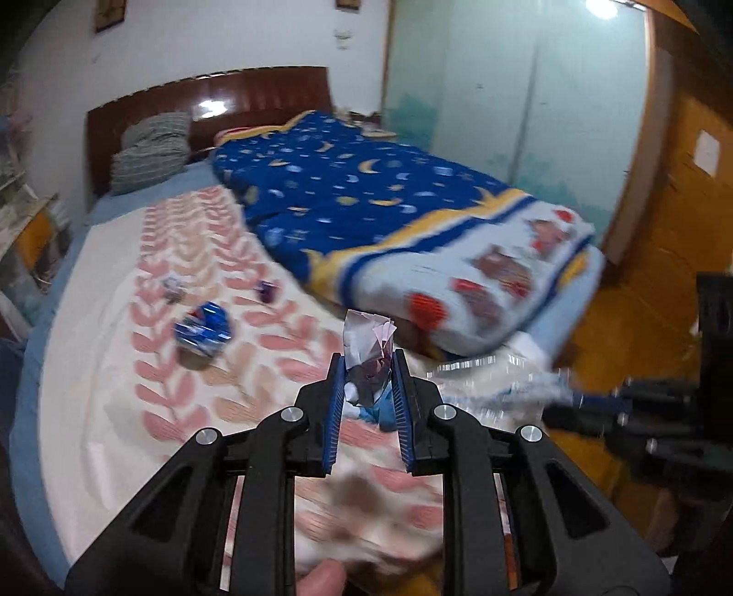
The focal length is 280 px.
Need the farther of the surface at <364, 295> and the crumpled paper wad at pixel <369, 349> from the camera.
surface at <364, 295>
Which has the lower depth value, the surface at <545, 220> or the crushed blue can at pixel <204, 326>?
crushed blue can at pixel <204, 326>
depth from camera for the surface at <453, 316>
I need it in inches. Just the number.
12.9
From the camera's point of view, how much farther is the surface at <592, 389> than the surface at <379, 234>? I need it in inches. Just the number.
11.9
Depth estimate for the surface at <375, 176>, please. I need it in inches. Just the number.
33.2
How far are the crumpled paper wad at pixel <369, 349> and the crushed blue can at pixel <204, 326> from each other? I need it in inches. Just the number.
14.6
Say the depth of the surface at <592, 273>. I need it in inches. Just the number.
22.2
